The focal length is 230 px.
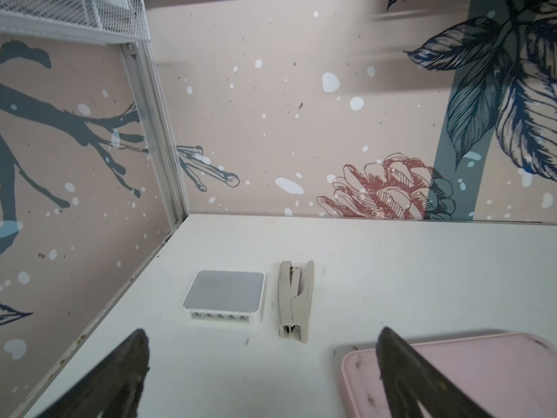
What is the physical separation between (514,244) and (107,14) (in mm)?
707

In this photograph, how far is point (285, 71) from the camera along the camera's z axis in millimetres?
429

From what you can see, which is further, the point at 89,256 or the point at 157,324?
the point at 89,256

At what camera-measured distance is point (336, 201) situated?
0.525 metres

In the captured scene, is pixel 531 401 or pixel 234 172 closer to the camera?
pixel 531 401

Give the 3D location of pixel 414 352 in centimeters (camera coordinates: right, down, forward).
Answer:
(4.3, 4.3, 8.0)

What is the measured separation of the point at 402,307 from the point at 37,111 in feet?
1.698

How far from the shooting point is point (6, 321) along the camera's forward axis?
0.247m

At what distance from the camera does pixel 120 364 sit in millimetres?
76

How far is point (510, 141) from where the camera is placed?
0.446 m

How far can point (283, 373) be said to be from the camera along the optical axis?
0.247 meters

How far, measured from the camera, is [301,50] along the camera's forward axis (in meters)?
0.413

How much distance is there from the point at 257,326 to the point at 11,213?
0.315m

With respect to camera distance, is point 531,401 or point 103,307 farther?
point 103,307

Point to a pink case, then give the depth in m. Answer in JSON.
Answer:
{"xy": [470, 376], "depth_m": 0.218}

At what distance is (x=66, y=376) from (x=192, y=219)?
1.010ft

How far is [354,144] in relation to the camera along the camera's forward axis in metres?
0.473

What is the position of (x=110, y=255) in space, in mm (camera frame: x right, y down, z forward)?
(-293, 75, 386)

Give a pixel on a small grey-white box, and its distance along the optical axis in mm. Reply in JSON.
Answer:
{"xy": [225, 294], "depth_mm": 304}
